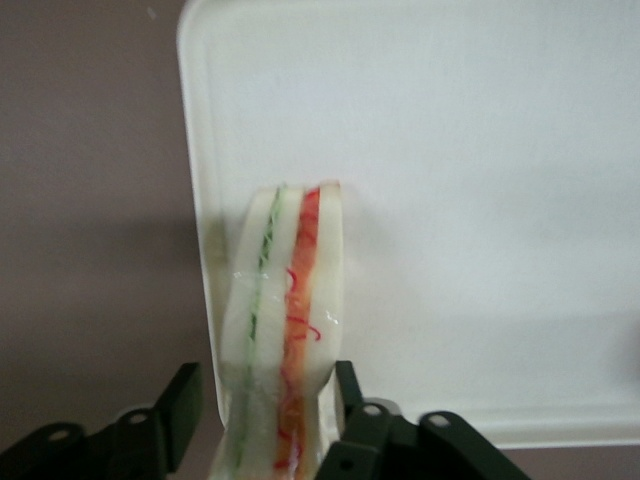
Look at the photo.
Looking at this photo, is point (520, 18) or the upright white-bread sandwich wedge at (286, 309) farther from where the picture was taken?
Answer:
point (520, 18)
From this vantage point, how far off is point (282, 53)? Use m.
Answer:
around 0.206 meters
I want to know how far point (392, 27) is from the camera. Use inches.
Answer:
around 8.0 inches
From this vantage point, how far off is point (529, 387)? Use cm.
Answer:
around 23.5 centimeters
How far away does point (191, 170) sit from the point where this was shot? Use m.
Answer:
around 0.218 meters
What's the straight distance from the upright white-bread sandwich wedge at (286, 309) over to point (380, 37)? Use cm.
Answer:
around 15.1 centimeters
